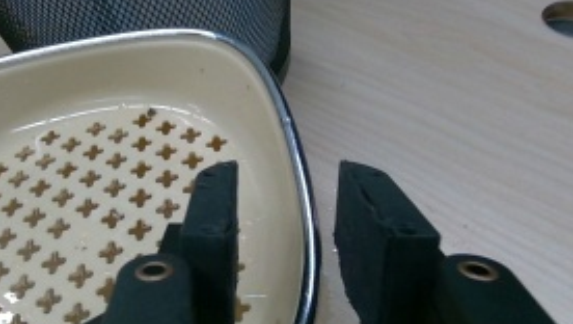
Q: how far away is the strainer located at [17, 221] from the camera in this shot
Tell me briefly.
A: Depth: 0.142 metres.
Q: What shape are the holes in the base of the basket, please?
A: The holes are shaped like small crosses, or plus signs.
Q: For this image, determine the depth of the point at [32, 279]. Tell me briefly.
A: 0.121 metres, roughly.
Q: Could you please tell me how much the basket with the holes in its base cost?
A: I'm sorry, but the photo doesn't show what the basket cost.
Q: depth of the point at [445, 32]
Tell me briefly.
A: Roughly 0.363 metres from the viewpoint.
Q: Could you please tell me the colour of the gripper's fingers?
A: Black, or very dark.
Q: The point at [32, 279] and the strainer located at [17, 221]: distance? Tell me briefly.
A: Estimated: 0.030 metres.
